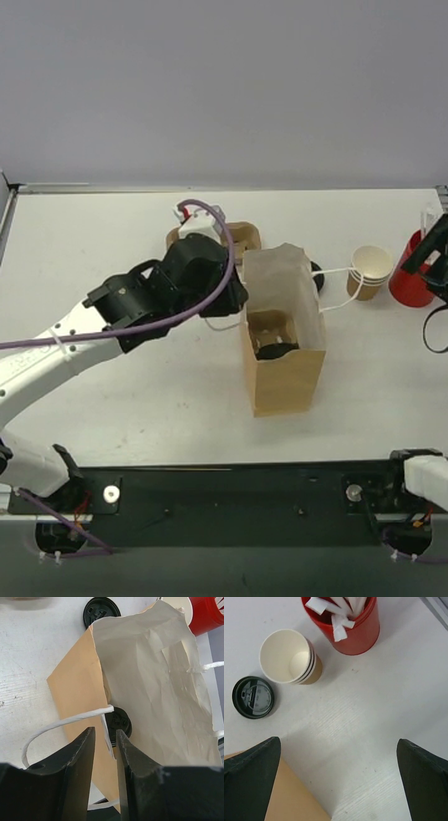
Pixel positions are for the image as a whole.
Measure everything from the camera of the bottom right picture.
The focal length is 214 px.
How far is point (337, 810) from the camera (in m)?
0.443
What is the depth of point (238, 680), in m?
0.484
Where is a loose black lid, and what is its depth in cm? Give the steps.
Pixel: (252, 696)
Opposite edges: (237, 682), (268, 713)
Apparent size = √((268 − 237)² + (713 − 682)²) = 44 px
Real size ≈ 9.4 cm
Depth = focal length × real size / apparent size = 214 × 9.4 / 44 = 45.7 cm
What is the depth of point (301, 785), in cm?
44.2
